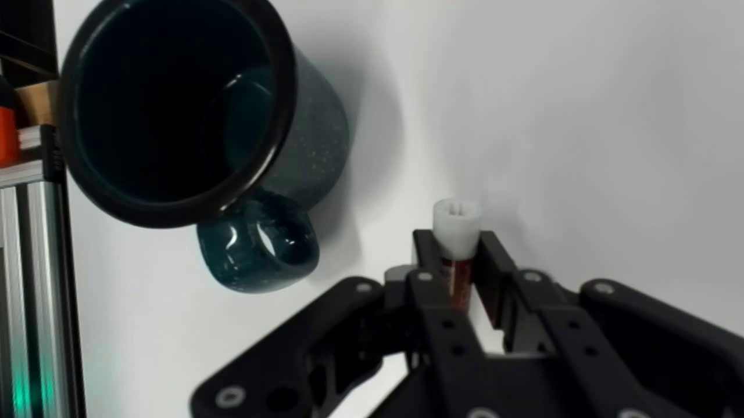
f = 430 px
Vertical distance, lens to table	0.231 m.
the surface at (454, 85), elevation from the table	0.000 m.
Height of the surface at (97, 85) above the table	0.083 m.
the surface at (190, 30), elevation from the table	0.062 m.
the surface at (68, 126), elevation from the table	0.092 m.
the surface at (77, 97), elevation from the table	0.090 m.
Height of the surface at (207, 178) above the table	0.019 m.
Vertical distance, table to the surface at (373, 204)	0.000 m.
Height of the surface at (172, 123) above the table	0.037 m.
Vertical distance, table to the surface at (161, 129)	0.045 m.
